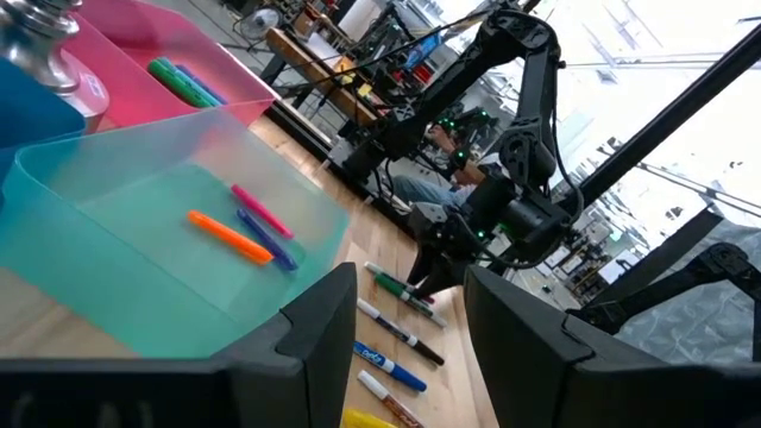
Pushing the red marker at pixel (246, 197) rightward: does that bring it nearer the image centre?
yes

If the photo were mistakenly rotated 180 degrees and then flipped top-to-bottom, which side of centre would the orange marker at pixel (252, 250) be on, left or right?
right

